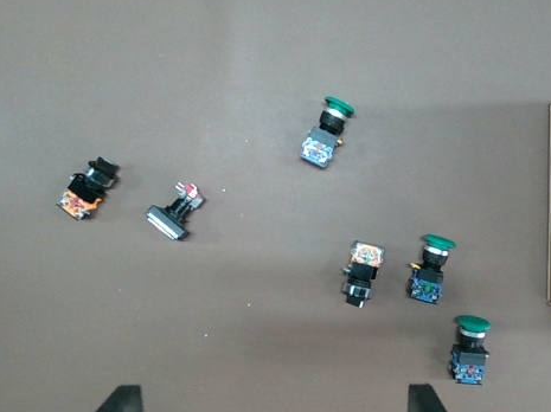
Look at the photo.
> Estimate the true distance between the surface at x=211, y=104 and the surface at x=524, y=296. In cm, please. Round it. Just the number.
45
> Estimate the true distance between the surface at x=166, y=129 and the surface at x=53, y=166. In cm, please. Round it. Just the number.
15
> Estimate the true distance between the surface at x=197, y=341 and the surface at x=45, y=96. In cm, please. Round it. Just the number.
35
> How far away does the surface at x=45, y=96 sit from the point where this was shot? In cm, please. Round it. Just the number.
58
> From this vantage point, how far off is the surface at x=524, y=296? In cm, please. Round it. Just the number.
55
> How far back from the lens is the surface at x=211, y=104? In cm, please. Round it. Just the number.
57
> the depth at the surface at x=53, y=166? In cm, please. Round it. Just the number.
58
